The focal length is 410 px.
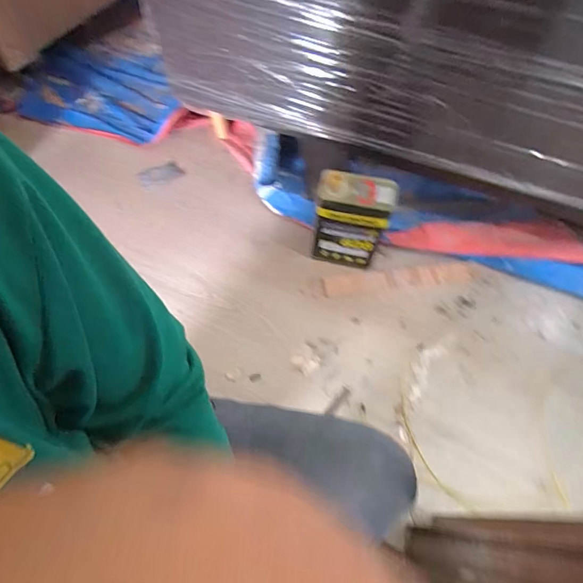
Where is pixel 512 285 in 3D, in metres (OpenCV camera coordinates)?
(0.577, -0.015, 1.076)

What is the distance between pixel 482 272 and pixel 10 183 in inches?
43.35

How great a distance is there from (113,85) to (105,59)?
0.518 ft

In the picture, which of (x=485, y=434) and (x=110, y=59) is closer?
(x=485, y=434)

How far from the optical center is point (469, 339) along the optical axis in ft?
3.330

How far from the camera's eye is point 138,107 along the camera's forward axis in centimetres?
140.6

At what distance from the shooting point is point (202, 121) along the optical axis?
4.296 feet

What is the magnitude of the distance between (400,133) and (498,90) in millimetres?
215

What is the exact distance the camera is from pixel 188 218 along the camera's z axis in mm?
1228

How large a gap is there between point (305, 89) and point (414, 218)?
45.2cm

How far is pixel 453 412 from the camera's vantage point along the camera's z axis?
958 mm

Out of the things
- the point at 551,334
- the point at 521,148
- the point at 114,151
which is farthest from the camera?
the point at 114,151

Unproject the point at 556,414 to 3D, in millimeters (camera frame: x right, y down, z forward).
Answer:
(606, 282, 943)

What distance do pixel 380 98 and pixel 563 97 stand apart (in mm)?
360

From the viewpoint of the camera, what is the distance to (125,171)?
132.8 cm

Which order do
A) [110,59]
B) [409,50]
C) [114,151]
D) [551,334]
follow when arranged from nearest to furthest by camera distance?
[409,50] → [551,334] → [114,151] → [110,59]

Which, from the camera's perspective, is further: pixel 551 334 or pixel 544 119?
pixel 551 334

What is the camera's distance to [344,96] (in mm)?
954

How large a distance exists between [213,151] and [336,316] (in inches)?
26.61

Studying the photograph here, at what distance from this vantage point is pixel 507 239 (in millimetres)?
1099

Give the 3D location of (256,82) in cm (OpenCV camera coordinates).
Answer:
(-8.6, -51.4, 101.5)

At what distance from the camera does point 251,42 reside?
94.1 cm

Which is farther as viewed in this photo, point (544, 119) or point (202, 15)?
point (202, 15)
